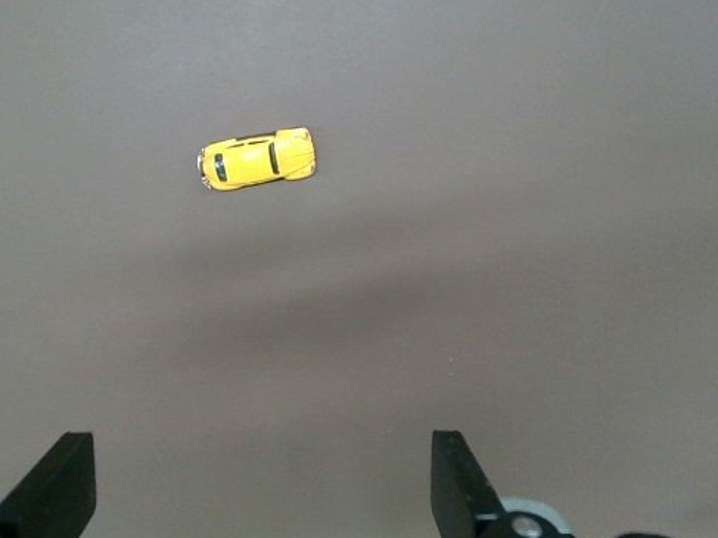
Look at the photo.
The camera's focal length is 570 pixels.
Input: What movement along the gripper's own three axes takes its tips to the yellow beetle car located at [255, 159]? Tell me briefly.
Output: Approximately 3.1 cm left, 8.9 cm up and 36.5 cm forward.
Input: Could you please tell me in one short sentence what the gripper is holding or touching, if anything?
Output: The gripper doesn't appear to be holding or touching anything.
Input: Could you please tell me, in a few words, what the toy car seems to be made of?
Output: Painted metal or plastic
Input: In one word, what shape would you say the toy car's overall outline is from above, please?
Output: Oblong
